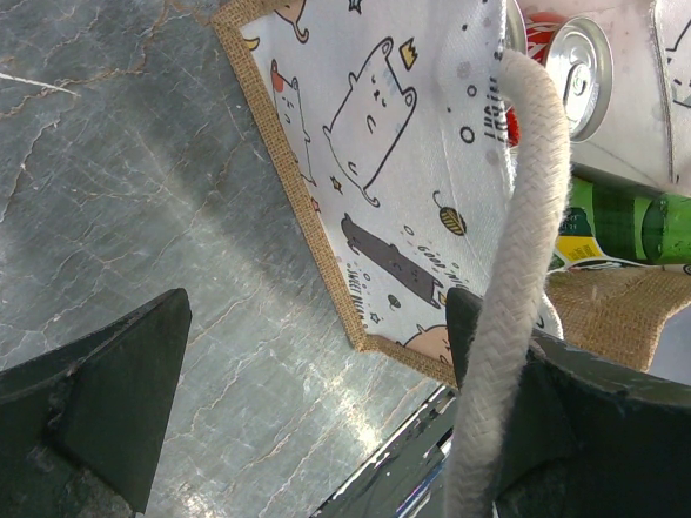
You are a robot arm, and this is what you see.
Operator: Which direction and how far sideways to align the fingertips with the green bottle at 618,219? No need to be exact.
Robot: right by 14 cm
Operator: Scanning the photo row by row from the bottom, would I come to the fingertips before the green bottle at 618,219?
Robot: yes
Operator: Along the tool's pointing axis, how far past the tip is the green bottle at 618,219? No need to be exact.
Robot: 6 cm
